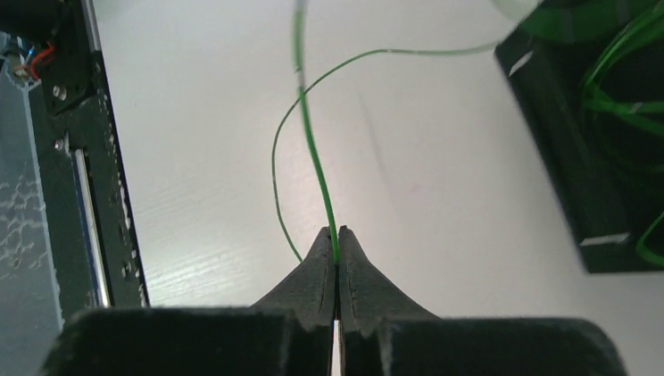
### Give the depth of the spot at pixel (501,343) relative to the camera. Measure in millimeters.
31mm

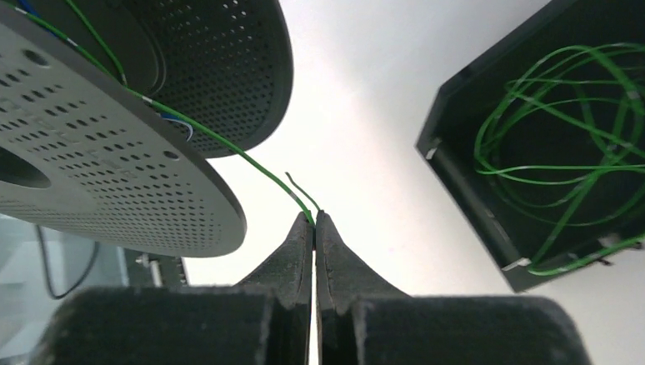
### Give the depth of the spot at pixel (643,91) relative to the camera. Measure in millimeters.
213mm

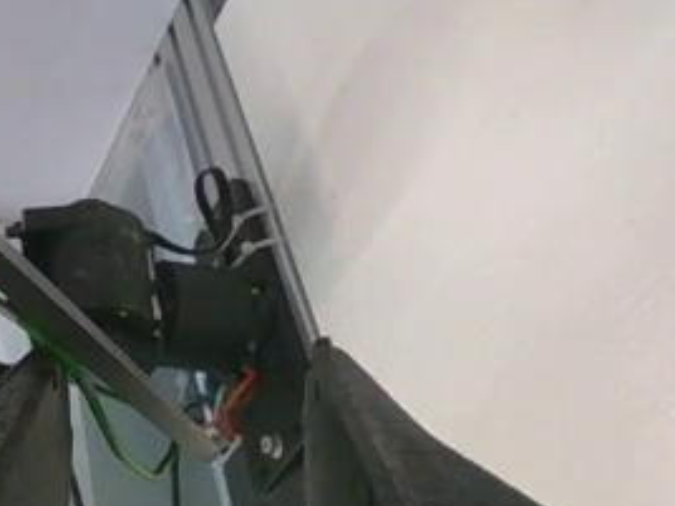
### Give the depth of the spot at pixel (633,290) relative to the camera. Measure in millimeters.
418mm

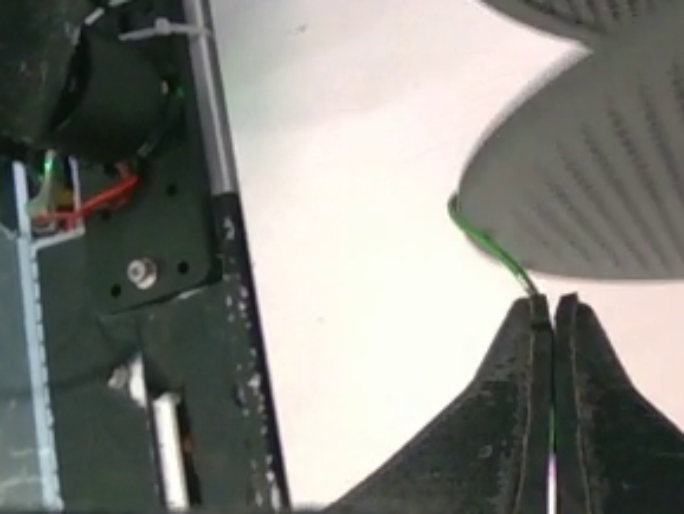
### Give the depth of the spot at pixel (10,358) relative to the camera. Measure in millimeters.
570mm

